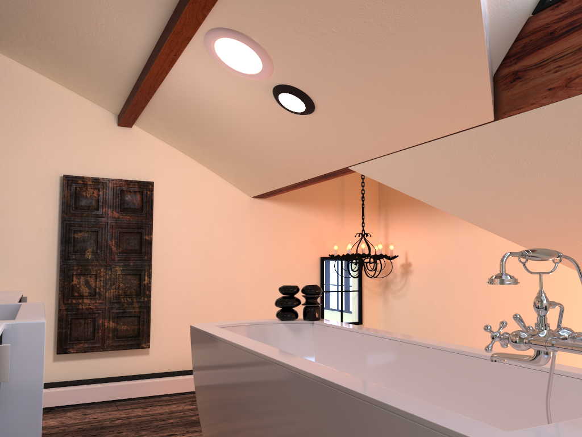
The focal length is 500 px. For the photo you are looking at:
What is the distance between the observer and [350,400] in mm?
1301

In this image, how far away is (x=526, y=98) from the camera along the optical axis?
1.91 metres

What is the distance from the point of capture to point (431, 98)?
6.87 feet

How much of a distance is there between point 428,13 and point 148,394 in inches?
122

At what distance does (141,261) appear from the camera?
3.85 meters

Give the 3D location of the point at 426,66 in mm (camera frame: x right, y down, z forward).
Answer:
(524, -664, 1947)

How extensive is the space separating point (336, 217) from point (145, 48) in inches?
97.3

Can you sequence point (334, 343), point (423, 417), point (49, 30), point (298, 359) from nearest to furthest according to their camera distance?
point (423, 417) < point (298, 359) < point (334, 343) < point (49, 30)

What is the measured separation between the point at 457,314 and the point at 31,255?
3213mm

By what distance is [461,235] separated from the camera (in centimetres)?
395

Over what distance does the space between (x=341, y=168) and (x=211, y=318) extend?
180 cm

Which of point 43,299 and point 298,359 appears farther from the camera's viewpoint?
point 43,299

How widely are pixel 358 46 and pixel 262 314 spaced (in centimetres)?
276

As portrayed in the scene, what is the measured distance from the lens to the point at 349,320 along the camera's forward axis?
4.72 m

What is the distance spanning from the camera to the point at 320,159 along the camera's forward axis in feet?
10.1

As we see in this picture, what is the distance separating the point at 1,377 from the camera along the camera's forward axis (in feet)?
2.80

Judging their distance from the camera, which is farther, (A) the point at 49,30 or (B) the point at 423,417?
(A) the point at 49,30

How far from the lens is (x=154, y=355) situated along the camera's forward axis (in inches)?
154

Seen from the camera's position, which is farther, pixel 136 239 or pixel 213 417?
pixel 136 239

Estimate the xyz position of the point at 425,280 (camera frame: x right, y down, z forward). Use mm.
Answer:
(1151, 356, 4312)

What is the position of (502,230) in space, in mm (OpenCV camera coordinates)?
(995, -37, 2374)

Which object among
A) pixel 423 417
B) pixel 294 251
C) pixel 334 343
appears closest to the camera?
pixel 423 417

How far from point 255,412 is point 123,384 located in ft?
6.74
